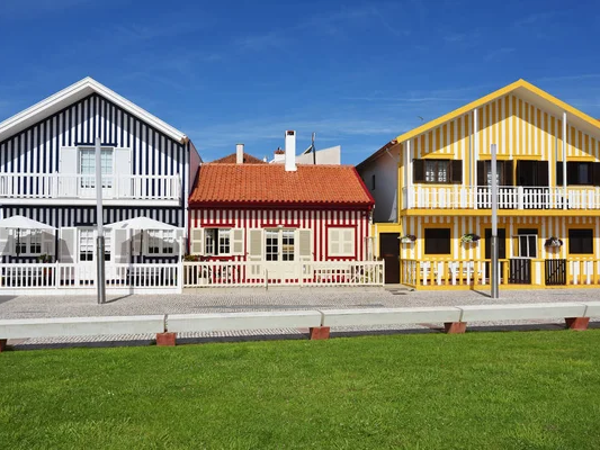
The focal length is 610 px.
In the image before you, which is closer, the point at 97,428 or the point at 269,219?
the point at 97,428

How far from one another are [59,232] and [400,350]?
616 inches

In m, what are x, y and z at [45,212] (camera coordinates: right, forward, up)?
(-8.74, 20.98, 0.44)

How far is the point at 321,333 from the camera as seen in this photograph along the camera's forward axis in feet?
33.0

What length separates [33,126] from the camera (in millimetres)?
21569

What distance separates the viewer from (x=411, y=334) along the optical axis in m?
10.4

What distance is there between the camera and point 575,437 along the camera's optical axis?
5.12 m

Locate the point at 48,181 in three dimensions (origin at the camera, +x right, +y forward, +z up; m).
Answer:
(-8.65, 21.04, 1.49)

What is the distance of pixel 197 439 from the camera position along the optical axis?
16.8 feet

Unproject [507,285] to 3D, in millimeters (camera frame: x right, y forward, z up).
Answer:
(7019, 20495, -2041)

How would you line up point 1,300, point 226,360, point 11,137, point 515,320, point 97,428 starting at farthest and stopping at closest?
point 11,137 > point 1,300 > point 515,320 > point 226,360 > point 97,428

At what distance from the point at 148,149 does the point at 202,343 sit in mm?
13362

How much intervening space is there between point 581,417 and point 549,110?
1981 centimetres

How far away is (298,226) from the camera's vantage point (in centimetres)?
2208

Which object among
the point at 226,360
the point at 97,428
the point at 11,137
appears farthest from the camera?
the point at 11,137

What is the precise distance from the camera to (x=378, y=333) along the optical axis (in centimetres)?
1086

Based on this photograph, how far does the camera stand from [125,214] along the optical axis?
21.2 metres

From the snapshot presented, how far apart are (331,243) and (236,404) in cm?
1625

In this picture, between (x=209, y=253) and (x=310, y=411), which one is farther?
(x=209, y=253)

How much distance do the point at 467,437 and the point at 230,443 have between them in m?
2.00

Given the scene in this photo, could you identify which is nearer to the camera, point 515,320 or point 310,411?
point 310,411

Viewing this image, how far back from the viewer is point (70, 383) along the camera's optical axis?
23.0 feet

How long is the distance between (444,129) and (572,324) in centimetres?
1279
